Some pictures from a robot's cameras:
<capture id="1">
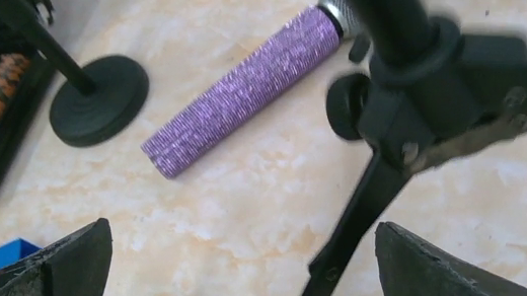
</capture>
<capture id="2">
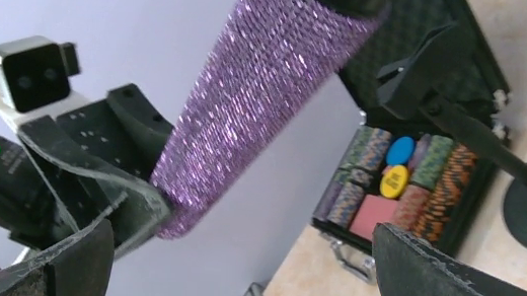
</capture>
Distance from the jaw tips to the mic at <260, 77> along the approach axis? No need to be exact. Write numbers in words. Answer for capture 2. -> Five centimetres
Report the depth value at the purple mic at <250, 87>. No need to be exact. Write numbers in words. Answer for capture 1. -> Thirty-five centimetres
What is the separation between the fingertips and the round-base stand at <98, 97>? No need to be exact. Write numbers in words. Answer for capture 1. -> Thirty-three centimetres
